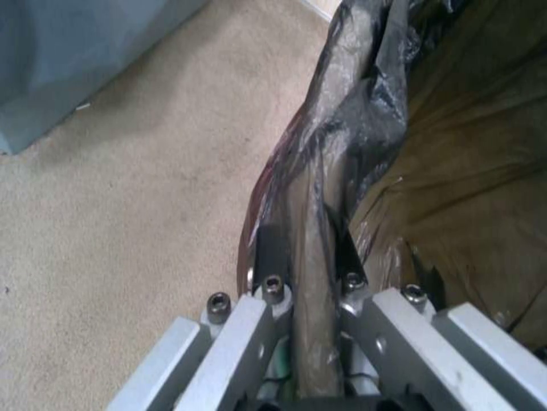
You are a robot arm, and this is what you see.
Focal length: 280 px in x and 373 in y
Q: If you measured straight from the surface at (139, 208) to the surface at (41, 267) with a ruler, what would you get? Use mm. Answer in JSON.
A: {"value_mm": 119}
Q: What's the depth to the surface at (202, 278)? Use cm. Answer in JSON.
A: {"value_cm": 37.6}
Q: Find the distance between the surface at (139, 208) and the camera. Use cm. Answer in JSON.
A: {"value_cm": 39.0}
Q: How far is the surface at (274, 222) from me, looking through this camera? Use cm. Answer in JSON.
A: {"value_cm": 12.4}
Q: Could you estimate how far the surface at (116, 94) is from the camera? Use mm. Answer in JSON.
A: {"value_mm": 459}
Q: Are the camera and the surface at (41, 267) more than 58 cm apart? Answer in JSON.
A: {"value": false}
